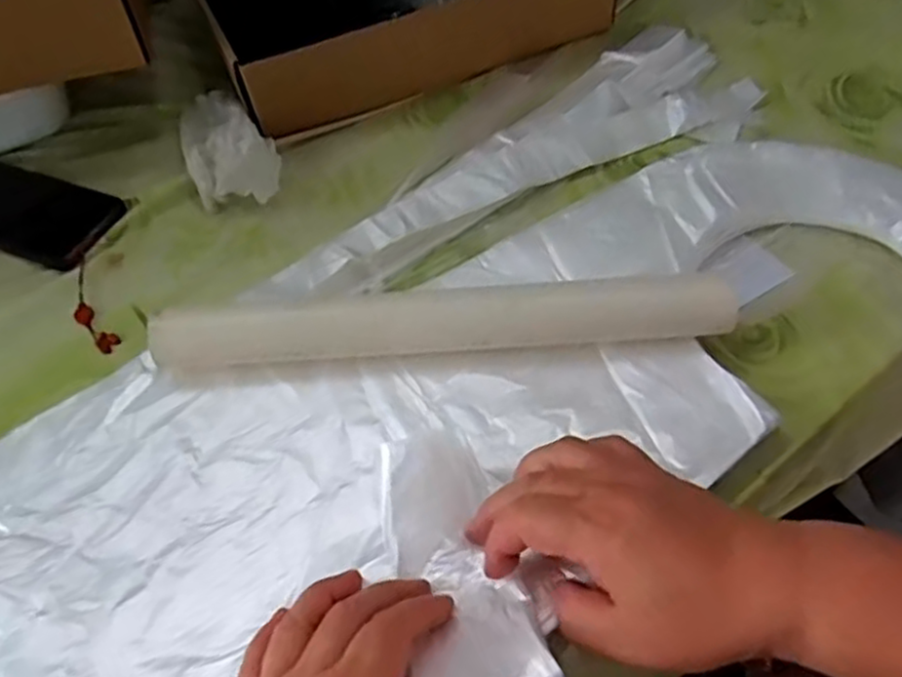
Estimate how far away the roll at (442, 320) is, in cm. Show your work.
Edges: (146, 341), (738, 303)
Physical size: about 37.1 cm
Apparent size = sqrt((738 - 146)^2 + (341 - 303)^2) = 593 px
Focal length: about 720 px
Distance = focal length * physical size / apparent size = 720 * 37.1 / 593 = 45.0 cm
